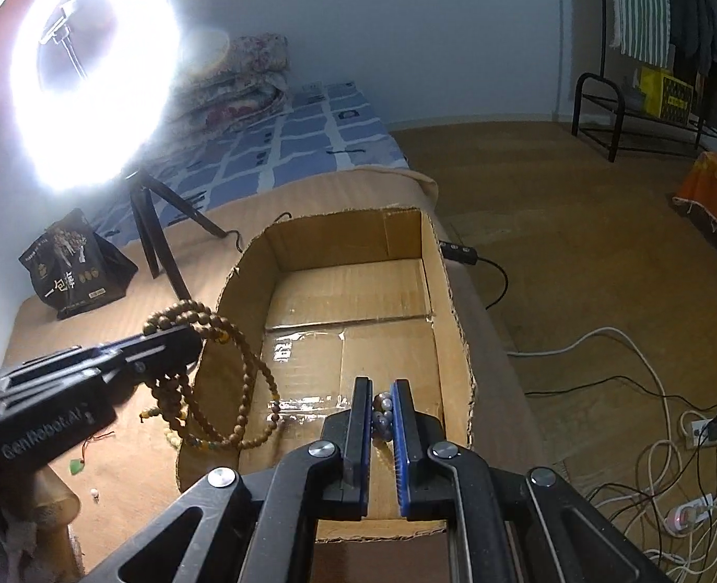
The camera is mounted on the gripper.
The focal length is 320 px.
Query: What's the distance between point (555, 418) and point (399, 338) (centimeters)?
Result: 43.1cm.
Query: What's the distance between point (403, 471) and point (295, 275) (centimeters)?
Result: 28.6cm.
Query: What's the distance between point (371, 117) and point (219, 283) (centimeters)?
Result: 62.9cm.
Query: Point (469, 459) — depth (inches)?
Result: 2.8in.
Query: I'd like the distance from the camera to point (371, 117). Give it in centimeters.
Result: 76.6cm.
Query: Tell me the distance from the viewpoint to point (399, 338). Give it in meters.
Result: 0.266m.
